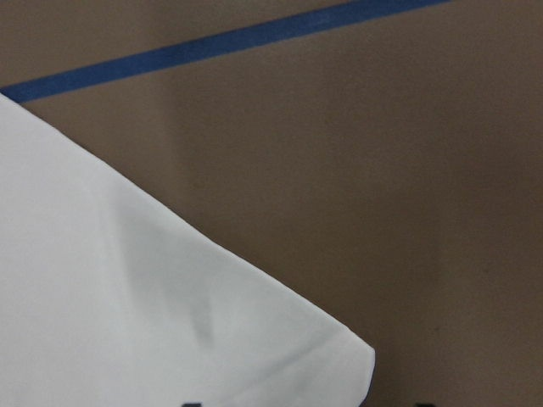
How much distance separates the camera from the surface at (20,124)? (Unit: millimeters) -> ~197 mm
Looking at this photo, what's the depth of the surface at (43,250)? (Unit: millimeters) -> ~200 mm
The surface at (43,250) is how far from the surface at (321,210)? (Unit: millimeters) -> ~142 mm
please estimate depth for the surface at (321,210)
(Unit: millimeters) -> ~187 mm
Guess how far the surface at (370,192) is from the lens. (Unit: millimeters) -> ~184 mm
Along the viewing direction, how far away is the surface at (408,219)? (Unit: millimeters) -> ~183 mm
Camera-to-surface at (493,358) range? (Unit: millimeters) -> ~181 mm
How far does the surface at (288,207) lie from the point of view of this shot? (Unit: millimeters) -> ~188 mm
